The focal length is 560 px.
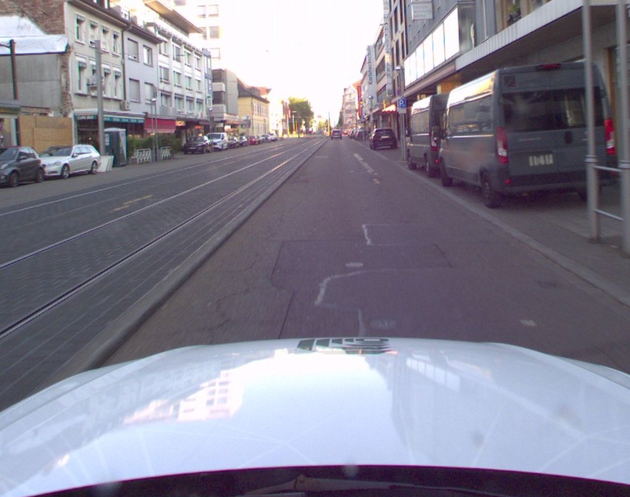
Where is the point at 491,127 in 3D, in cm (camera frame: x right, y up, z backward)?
(308, 206, -939)

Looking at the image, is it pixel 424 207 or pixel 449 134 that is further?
pixel 449 134

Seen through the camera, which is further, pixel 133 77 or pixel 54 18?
pixel 133 77

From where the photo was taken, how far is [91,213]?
11.0 meters

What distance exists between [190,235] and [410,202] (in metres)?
5.11

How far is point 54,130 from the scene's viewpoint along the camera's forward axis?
106ft

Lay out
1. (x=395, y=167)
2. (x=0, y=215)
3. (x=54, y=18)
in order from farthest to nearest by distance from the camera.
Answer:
(x=54, y=18), (x=395, y=167), (x=0, y=215)

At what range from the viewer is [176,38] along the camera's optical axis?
5574 centimetres

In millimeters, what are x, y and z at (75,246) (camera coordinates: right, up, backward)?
(-3233, 72, -7863)

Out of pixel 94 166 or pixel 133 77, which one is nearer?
pixel 94 166

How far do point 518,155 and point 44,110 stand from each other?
2967cm

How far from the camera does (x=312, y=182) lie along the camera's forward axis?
53.7 feet

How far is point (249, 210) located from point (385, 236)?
10.7 ft

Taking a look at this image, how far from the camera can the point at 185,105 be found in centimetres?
6005

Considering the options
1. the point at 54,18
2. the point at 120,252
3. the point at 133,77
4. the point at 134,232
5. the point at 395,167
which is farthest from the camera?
the point at 133,77

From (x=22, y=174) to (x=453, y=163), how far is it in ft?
56.8

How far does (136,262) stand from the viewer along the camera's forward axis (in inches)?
260

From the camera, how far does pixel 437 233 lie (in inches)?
318

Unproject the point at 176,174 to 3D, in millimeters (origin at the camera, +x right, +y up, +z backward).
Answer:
(-5262, 2829, -21408)

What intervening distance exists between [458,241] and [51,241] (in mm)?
5724

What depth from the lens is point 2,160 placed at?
21.0m

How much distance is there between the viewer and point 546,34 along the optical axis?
13255mm

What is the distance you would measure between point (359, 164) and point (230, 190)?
10.5 meters
